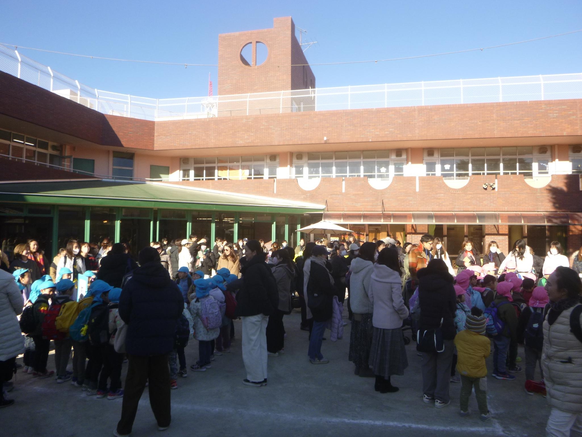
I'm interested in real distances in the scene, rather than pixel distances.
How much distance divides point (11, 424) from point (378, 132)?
18.1 m

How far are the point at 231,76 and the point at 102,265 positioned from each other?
2324 centimetres

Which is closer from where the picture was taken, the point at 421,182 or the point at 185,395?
the point at 185,395

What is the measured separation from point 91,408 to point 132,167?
788 inches

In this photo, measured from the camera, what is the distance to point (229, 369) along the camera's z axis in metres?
5.95

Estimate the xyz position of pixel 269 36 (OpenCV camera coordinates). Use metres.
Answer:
(-1.36, -11.69, 27.14)

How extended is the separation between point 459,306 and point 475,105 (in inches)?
641

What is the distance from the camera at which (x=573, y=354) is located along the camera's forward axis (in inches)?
133

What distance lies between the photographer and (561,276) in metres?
3.53

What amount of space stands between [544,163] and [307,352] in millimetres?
18505

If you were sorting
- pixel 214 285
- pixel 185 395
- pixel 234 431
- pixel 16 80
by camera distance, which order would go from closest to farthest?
pixel 234 431
pixel 185 395
pixel 214 285
pixel 16 80

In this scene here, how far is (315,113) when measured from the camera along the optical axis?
67.4ft

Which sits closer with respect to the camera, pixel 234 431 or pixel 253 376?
pixel 234 431

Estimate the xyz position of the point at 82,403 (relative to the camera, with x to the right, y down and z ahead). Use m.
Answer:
(-2.34, 2.07, 4.73)

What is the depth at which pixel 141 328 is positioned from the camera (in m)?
3.93

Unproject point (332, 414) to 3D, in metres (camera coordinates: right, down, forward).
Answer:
(0.44, 2.11, 4.55)

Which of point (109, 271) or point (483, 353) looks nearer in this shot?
point (483, 353)

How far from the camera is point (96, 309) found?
4793 millimetres

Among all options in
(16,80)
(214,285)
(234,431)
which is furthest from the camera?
(16,80)

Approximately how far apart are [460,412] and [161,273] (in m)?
3.47

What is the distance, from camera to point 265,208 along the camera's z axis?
60.6 ft

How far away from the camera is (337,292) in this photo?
7.22 meters

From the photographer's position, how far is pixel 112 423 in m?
4.27
